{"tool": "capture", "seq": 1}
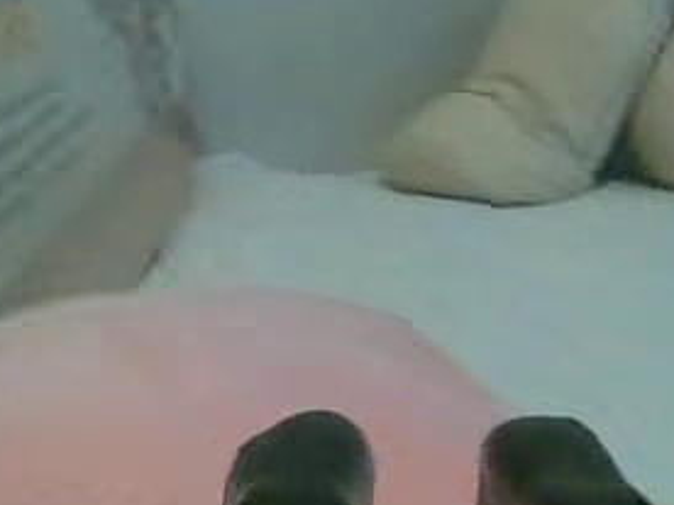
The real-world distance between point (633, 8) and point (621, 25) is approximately 2.2 centimeters.
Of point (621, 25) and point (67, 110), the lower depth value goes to point (67, 110).
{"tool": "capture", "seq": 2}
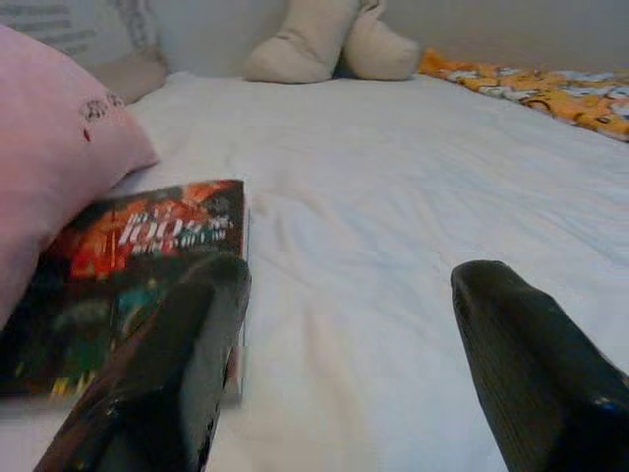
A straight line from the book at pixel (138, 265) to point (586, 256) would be 33.2 centimeters long.
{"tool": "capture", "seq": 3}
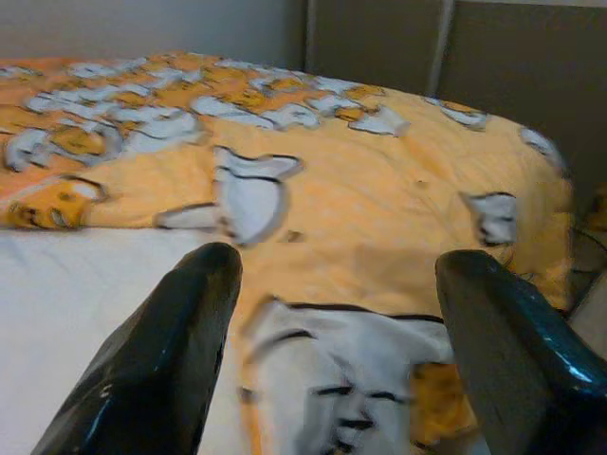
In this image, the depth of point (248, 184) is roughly 41.8 centimeters.
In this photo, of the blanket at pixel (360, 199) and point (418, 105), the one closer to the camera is the blanket at pixel (360, 199).
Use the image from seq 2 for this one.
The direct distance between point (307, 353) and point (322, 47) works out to 104.1 centimeters.
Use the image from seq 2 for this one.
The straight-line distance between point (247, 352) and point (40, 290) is 14.0 centimeters.
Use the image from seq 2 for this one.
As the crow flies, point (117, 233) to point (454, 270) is 27.0 centimeters.
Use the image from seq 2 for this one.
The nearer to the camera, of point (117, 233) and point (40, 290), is point (40, 290).
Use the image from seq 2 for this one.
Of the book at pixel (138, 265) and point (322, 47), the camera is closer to the book at pixel (138, 265).
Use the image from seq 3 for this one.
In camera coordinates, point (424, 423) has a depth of 40.1 centimeters.
